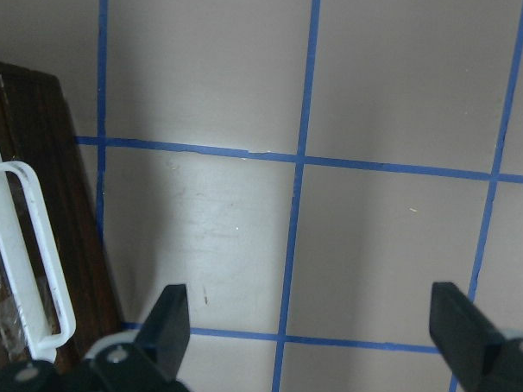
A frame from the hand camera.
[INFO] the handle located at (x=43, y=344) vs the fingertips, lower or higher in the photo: lower
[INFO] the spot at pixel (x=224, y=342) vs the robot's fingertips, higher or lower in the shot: lower
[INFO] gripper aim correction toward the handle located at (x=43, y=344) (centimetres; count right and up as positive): [-21.7, -12.5]
